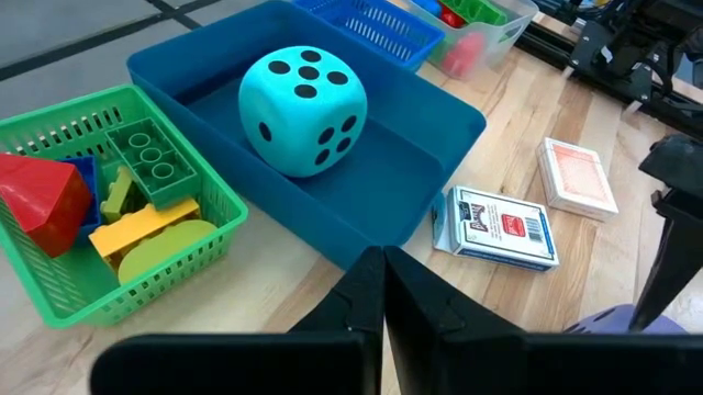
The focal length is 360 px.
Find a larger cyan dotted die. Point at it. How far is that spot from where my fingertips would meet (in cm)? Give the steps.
Where the fingertips would meet: pixel (386, 263), depth ≈ 11.0 cm
Larger cyan dotted die: pixel (302, 110), depth ≈ 25.5 cm
Forward = object depth - fingertip depth = 25.5 - 11.0 = 14.5 cm
Right of the fingertips ≈ -4.7 cm
Down from the fingertips ≈ -8.4 cm
Straight-line distance = √(forward² + right² + down²) = √(14.5² + (-4.7)² + (-8.4)²) = 17.4 cm
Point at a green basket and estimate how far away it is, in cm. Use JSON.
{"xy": [66, 296], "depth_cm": 20.1}
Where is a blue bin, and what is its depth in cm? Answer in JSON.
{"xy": [363, 221], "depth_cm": 31.1}
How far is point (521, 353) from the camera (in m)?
0.035
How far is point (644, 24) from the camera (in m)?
0.479
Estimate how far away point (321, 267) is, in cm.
27.6
